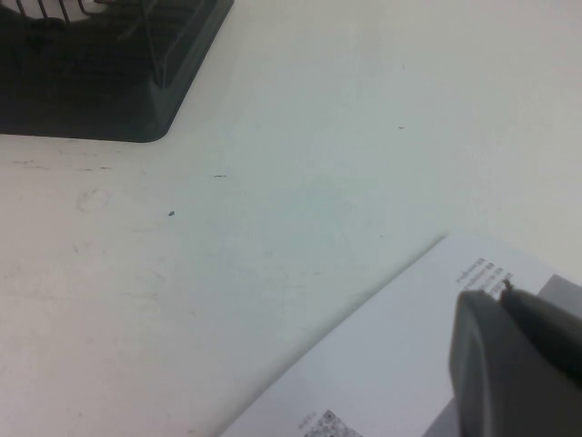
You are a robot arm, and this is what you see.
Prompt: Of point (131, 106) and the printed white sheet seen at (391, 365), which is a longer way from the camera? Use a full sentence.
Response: Of the pair point (131, 106) and the printed white sheet seen at (391, 365), the one farther out is point (131, 106).

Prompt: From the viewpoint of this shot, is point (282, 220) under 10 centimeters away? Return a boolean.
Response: false

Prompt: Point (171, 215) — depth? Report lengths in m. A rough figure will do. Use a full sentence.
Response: Point (171, 215) lies at roughly 0.34 meters from the camera.

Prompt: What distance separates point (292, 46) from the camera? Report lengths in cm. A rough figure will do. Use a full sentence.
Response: Point (292, 46) is at a depth of 53 centimeters.

